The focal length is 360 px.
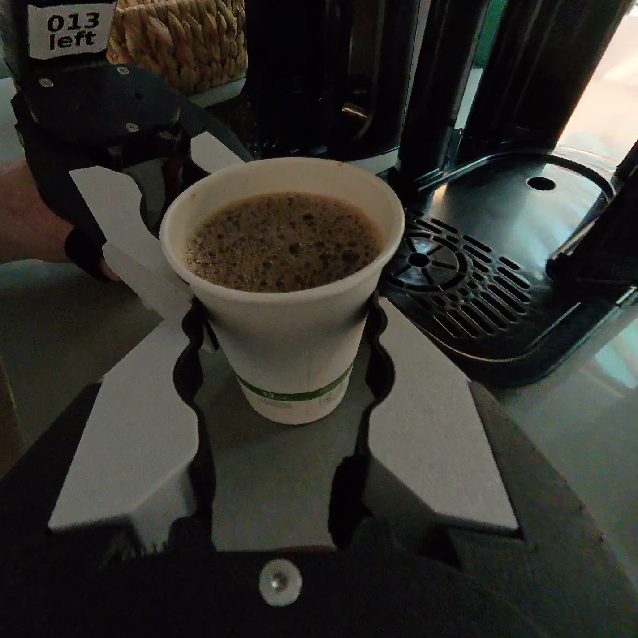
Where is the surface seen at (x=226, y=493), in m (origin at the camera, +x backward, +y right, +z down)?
(-0.169, -0.046, 0.085)

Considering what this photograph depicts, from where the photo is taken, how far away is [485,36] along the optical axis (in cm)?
54.8

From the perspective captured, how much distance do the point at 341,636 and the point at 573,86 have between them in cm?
41.4

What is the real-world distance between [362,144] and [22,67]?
11.43 inches

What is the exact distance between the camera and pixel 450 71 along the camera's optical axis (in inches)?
10.36

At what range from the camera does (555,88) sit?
32.7 cm

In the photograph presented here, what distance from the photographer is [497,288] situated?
0.239 meters

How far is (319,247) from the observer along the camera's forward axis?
0.492 ft

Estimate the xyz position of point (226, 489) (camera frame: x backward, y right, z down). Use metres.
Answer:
(-0.170, -0.047, 0.084)

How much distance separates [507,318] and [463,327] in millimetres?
27

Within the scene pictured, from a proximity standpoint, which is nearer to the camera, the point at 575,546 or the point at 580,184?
the point at 575,546

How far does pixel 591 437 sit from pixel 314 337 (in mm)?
166

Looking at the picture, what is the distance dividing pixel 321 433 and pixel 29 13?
0.743 ft

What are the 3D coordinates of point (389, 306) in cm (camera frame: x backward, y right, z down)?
(-12.7, 2.3, -0.4)

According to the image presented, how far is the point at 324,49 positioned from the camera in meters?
0.444

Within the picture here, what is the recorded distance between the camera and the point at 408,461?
0.236 ft

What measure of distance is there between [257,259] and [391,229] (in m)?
0.053

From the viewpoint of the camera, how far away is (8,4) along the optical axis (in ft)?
0.459

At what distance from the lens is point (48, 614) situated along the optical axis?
0.041m
